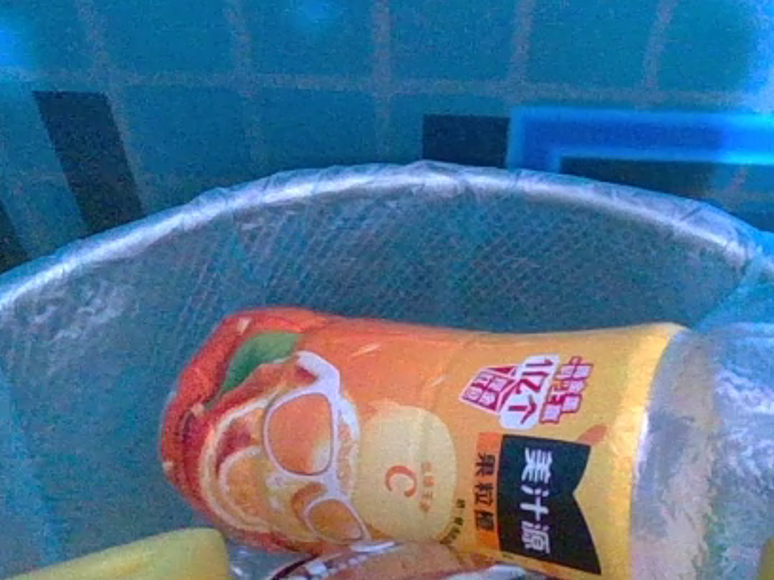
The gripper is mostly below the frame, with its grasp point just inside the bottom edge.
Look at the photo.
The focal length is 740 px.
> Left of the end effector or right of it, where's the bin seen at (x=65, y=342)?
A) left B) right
A
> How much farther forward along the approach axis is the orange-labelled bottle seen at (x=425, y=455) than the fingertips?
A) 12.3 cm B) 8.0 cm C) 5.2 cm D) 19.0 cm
C
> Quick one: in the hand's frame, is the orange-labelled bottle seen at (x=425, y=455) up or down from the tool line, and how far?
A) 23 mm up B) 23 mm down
B
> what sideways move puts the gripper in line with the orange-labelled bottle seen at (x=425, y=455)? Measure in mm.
13 mm left
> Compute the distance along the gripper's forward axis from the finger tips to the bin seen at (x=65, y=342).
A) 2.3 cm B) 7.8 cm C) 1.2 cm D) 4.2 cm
B
